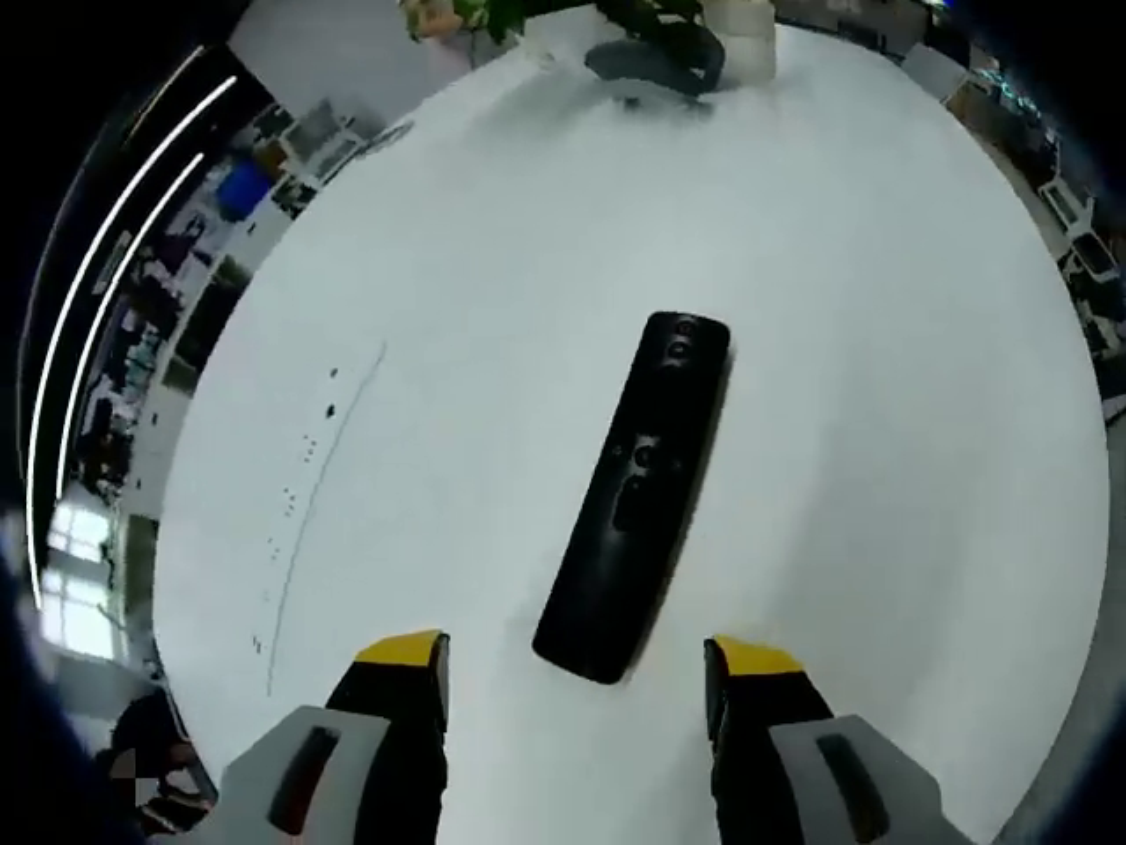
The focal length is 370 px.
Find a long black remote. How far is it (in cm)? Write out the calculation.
Pixel: (611, 576)
Edges: (592, 478), (685, 512)
Size in pixels = √((685 − 592)² + (512 − 478)²) = 99 px
Actual size ≈ 3.9 cm
Depth = focal length × actual size ÷ size in pixels = 370 × 3.9 ÷ 99 = 14.6 cm
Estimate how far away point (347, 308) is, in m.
0.252
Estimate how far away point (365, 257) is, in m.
0.271
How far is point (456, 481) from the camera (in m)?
0.176
